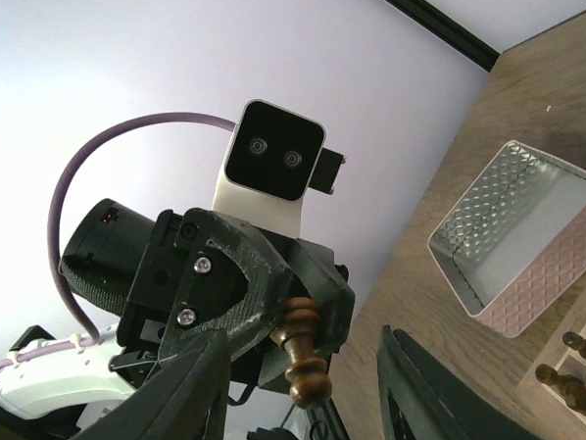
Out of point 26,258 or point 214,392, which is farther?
point 26,258

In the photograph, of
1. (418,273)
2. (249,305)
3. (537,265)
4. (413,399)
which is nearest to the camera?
(413,399)

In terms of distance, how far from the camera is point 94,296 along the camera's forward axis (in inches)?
9.25

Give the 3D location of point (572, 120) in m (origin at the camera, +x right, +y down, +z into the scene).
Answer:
(0.341, -0.122, 0.455)

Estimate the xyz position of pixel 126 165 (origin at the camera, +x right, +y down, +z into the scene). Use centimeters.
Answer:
(-30.5, -10.1, 70.0)

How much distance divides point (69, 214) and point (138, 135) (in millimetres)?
191

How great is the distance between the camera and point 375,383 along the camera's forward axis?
56.2 cm

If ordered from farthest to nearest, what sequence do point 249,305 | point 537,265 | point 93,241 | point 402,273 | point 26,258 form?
point 26,258, point 402,273, point 537,265, point 93,241, point 249,305

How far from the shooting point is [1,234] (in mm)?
685

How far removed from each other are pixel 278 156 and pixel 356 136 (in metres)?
0.61

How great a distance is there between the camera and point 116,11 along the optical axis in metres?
0.68

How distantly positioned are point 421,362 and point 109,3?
0.81 metres

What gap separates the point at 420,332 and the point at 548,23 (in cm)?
56.0

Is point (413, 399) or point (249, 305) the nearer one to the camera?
point (413, 399)

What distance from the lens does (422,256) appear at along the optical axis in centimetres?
61.9

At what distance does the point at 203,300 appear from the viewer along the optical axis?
6.01 inches

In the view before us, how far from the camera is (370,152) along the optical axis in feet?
2.53

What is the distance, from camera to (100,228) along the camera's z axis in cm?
22.9

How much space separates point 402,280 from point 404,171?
0.25 meters

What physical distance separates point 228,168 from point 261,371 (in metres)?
0.09

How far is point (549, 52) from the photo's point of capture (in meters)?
0.57

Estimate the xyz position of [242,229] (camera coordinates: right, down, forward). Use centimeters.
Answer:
(-1.9, 0.4, 14.3)

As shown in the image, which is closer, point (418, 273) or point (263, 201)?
point (263, 201)
